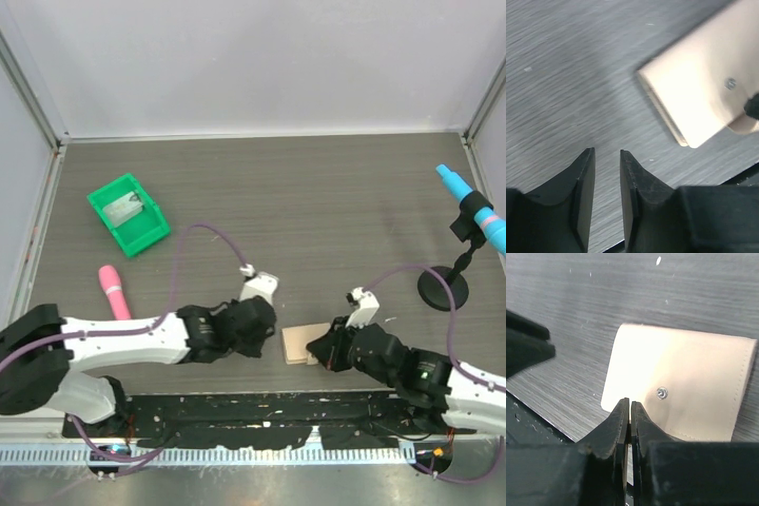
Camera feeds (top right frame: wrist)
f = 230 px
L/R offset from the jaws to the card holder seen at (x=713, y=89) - Right: 8.3 centimeters
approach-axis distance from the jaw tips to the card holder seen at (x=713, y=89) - 5.1 centimeters
